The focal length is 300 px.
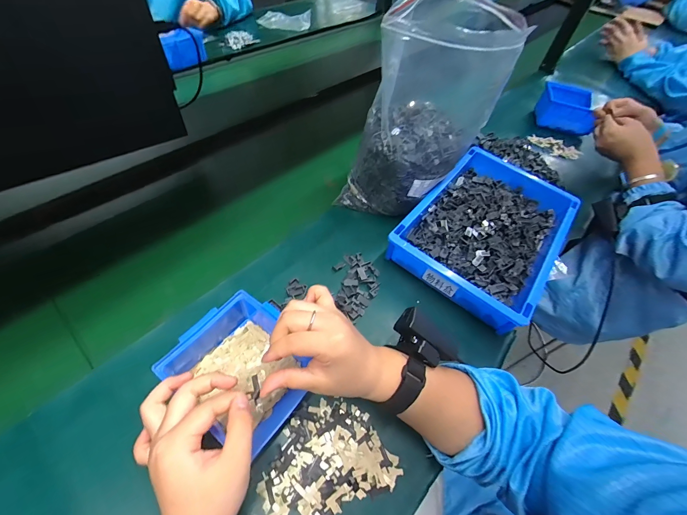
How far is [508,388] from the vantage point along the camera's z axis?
0.333m

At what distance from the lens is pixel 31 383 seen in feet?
1.141

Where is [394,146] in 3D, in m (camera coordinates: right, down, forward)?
(0.071, -0.155, 0.423)

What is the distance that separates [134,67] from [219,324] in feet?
1.619

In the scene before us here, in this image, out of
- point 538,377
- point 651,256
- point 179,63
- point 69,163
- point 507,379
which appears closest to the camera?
point 507,379

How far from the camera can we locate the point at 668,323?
65.1 centimetres

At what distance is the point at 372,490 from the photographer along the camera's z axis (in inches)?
12.49

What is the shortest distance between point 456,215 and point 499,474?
35.9 cm

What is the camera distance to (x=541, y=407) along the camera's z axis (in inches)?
12.19

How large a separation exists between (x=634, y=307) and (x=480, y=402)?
55.1 cm

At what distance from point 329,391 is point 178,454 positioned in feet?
0.409

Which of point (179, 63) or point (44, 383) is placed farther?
point (179, 63)

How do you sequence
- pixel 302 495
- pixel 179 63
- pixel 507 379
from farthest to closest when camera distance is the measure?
pixel 179 63 → pixel 507 379 → pixel 302 495

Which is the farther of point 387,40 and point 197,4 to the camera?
point 197,4

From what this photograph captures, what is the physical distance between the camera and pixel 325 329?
0.270 meters

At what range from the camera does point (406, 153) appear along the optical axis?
43.3cm

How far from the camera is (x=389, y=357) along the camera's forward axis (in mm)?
314

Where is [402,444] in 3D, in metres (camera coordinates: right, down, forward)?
(0.067, 0.211, 0.343)

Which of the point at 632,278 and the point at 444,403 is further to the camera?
the point at 632,278

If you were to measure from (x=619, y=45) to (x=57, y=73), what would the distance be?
4.971 feet

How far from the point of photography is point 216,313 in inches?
13.69

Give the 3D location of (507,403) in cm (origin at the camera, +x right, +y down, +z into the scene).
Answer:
(16.9, 15.0, 31.2)

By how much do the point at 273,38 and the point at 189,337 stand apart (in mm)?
1243
